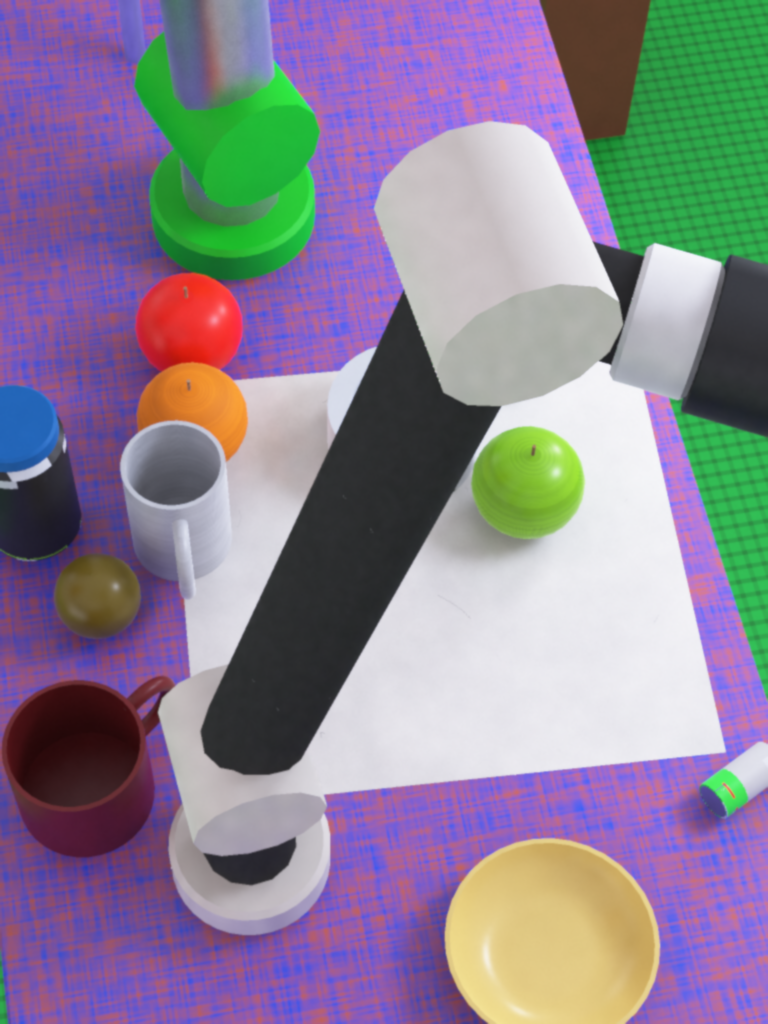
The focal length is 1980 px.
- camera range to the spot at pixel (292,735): 1.03 m
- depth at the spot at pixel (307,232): 1.48 m
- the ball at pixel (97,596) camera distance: 1.28 m
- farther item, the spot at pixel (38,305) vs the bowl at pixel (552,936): The spot at pixel (38,305)
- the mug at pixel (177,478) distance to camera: 1.35 m
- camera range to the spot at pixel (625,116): 2.75 m
